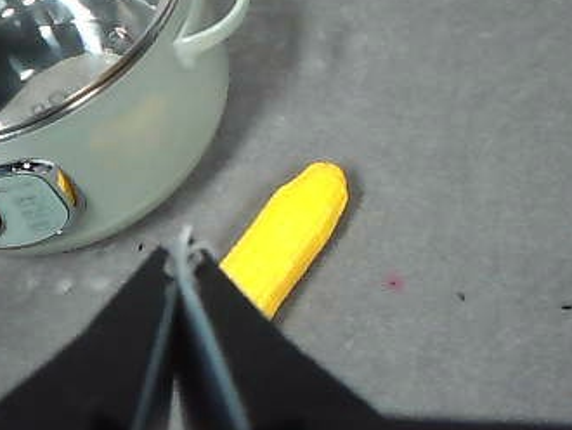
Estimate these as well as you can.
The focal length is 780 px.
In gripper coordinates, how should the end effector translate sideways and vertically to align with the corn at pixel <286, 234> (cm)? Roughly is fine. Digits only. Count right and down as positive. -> [6, 15]
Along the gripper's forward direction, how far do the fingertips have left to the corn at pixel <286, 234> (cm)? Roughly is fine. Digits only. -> 27
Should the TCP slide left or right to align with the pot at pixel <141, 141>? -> left
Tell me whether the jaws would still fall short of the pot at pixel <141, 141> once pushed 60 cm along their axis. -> no
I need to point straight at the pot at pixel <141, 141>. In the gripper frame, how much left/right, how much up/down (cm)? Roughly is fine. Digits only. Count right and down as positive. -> [-3, 11]
